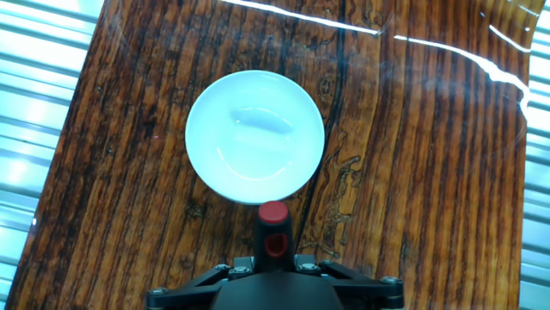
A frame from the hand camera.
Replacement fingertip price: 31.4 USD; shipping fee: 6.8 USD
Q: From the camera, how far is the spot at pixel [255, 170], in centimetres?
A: It's about 48.5 cm away.
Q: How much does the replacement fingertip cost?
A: The replacement fingertip costs 31.4 USD.
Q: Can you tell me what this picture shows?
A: A white bowl sits on a glossy brown wood-grain surface, with a black gripper with a red tip at the bottom and pale ridged material at the sides.
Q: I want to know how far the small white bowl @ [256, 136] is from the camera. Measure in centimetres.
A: It's roughly 49.6 cm from the lens.
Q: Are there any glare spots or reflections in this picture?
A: Yes, bright glare near the top
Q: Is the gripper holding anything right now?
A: It doesn't appear to be holding anything, though its red tip is right by the edge of the white bowl.
